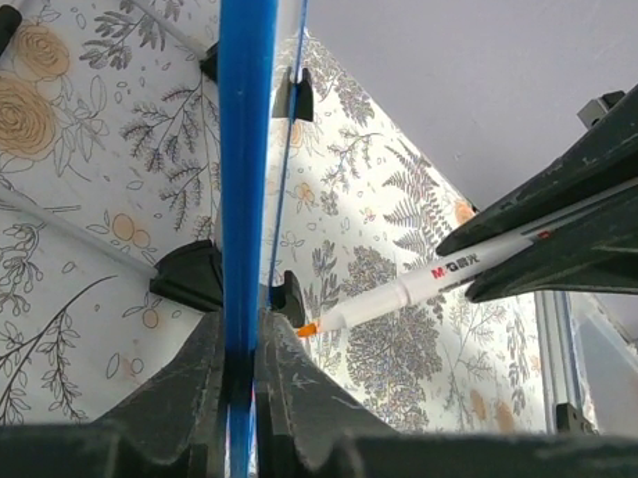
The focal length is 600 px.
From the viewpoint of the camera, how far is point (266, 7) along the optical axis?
0.206 ft

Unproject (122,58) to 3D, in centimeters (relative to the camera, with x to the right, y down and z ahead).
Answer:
(-9.9, -9.1, 29.2)

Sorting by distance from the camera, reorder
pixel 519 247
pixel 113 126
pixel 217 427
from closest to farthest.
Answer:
1. pixel 217 427
2. pixel 519 247
3. pixel 113 126

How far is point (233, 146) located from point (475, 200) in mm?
636

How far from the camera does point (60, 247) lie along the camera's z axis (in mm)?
228

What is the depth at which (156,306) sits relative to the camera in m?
0.255

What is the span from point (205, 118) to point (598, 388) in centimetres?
52.1

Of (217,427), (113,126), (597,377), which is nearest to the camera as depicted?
(217,427)

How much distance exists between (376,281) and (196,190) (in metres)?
0.152

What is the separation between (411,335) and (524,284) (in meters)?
0.223

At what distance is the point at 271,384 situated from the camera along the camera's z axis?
9.6 cm

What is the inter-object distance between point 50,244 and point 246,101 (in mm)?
186

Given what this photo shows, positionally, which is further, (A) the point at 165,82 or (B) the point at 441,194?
(B) the point at 441,194

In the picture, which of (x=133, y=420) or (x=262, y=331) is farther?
(x=262, y=331)

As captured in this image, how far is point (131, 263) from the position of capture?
25.1 centimetres

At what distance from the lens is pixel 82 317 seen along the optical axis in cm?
22.6

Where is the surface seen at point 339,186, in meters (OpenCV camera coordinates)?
(0.012, -0.035, 0.409)

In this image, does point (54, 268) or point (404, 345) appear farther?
point (404, 345)

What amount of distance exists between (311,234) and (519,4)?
0.284m

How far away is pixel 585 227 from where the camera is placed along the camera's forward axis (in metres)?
0.178

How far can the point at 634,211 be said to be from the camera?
0.572 feet

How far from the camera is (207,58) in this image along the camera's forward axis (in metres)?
0.339

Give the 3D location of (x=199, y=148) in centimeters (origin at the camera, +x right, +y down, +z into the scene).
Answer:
(-6.4, -4.8, 31.2)
